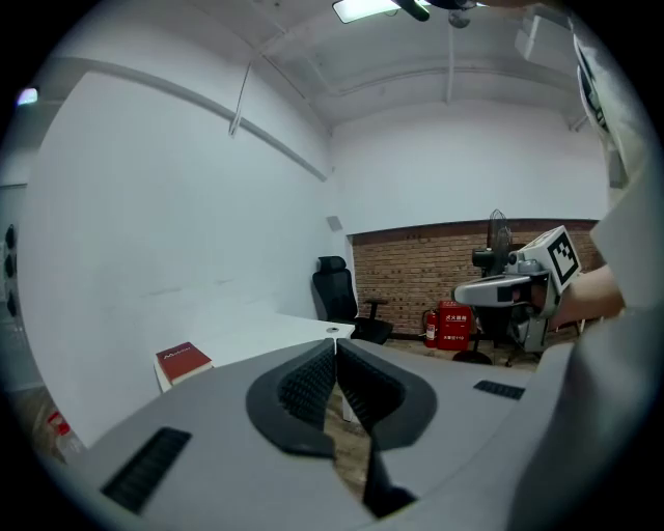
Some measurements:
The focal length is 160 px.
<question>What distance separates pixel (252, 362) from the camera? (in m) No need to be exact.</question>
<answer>about 0.07 m</answer>
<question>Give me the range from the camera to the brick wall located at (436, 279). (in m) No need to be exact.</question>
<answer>about 1.64 m</answer>
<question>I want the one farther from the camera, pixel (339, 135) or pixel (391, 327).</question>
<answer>pixel (339, 135)</answer>
